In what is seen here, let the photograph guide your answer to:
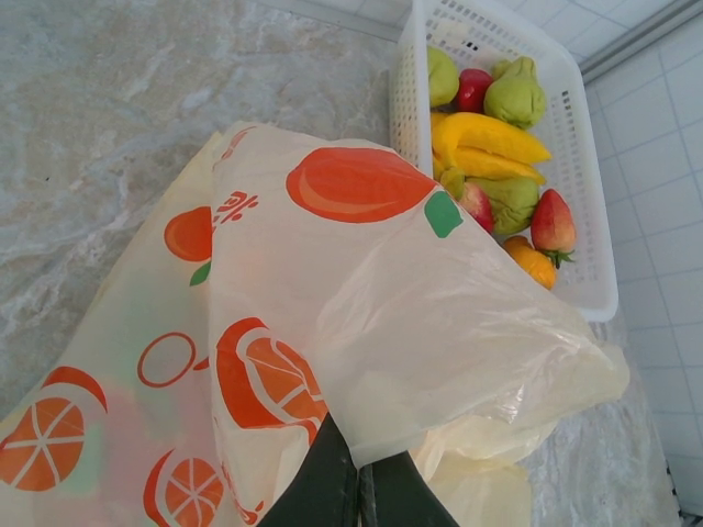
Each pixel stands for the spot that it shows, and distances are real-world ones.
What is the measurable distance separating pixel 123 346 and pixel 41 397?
0.046m

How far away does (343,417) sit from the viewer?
78 mm

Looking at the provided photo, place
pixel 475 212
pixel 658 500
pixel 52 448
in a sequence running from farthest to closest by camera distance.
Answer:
pixel 658 500
pixel 475 212
pixel 52 448

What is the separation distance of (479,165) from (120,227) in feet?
1.227

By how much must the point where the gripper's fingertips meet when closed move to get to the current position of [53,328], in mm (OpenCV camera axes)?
(-204, 10, 195)

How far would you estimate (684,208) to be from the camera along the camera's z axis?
0.647 metres

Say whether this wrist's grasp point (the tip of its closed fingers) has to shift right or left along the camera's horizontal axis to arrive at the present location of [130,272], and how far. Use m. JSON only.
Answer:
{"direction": "left", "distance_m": 0.147}

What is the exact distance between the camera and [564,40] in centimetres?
66.5

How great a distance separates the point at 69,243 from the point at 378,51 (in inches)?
15.77

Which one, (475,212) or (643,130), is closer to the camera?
(475,212)

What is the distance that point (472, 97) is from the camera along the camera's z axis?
0.493m

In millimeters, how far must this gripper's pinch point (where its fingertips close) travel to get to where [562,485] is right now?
522

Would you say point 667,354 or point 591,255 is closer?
point 591,255

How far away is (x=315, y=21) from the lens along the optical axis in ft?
1.578

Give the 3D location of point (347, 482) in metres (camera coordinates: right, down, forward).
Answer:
(0.000, 0.031, 0.061)

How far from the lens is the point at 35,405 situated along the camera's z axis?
0.726ft

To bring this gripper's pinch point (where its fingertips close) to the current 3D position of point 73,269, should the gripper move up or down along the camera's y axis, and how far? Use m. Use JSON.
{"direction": "up", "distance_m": 0.030}

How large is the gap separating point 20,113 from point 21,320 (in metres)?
0.152

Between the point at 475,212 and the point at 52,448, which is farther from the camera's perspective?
the point at 475,212

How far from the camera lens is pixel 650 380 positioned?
2.281ft

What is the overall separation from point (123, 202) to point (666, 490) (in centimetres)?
76.5

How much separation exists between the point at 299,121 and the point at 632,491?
623mm

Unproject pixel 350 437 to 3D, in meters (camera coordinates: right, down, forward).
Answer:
(0.000, 0.029, 0.072)

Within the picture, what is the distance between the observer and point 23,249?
0.961 ft

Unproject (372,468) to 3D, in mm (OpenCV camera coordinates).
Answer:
(3, 30, 64)

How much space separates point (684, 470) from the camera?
2.169 ft

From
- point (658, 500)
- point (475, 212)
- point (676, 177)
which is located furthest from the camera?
point (676, 177)
